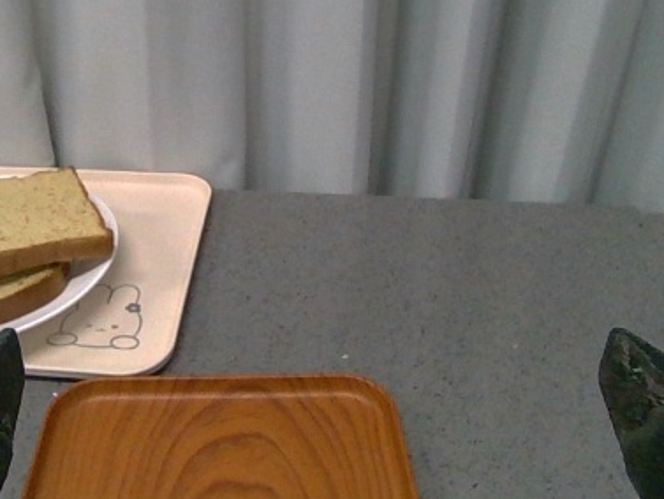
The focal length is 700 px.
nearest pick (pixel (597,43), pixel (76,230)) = Pixel (76,230).
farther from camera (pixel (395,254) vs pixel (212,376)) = Pixel (395,254).
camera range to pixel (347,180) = 68.8 cm.
